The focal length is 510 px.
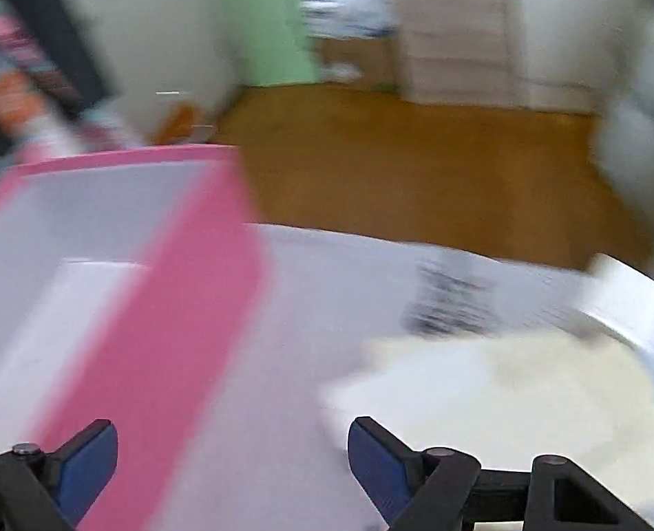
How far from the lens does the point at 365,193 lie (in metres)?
1.63

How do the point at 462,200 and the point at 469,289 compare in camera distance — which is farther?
the point at 462,200

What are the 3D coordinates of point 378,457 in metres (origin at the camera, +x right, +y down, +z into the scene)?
(0.012, 0.042, 0.109)

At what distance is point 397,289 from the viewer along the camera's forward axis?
0.34 metres

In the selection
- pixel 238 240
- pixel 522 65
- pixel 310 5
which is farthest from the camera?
pixel 310 5

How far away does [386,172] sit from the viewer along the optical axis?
1.70 meters

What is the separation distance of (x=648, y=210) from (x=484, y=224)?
68.0 cm

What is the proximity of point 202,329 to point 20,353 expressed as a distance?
0.19m

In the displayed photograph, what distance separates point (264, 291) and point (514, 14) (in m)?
1.69

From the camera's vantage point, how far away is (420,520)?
71mm

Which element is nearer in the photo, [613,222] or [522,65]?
[613,222]

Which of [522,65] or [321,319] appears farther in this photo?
[522,65]

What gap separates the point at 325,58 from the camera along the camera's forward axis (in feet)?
6.92

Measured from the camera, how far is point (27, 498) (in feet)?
0.22

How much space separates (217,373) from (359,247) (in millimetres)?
136

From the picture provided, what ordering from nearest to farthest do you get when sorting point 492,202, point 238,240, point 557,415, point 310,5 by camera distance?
point 557,415 < point 238,240 < point 492,202 < point 310,5

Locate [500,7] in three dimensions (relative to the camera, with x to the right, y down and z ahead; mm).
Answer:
(645, -910, 1595)

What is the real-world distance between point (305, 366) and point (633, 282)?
0.21m

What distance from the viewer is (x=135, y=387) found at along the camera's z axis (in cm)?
23.0

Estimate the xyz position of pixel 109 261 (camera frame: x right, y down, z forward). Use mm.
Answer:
(-185, -6, 415)

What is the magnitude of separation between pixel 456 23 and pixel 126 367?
184.1 centimetres

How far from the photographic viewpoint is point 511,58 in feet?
5.64

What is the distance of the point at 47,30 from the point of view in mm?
789
